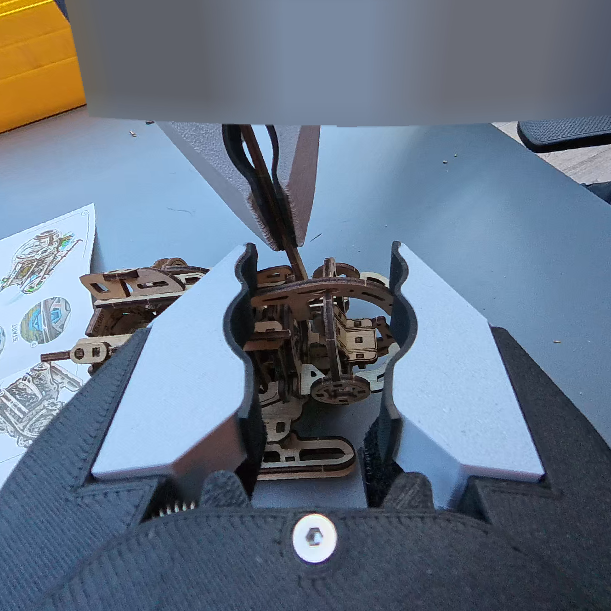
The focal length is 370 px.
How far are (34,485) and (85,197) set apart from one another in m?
0.341

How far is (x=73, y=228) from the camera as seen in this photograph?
31.9 cm

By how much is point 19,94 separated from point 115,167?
0.596ft

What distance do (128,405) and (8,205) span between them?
387mm

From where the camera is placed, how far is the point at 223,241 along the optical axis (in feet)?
0.903

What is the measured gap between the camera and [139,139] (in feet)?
1.255

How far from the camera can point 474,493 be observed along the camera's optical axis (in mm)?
60

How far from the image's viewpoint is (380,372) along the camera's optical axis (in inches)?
5.40

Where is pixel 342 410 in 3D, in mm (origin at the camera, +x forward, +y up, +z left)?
(191, -52, -20)

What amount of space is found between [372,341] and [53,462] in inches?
4.46

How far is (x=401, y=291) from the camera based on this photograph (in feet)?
0.341

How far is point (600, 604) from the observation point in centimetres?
4.8

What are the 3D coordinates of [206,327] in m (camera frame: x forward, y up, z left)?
(0.095, -0.005, 0.024)

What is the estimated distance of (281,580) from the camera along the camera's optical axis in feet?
0.161

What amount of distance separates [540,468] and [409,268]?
2.56 inches

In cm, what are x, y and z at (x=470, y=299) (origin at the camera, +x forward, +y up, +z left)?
(20.9, 0.5, -9.6)

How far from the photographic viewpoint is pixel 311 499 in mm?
173

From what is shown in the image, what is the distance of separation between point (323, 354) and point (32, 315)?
0.215 m
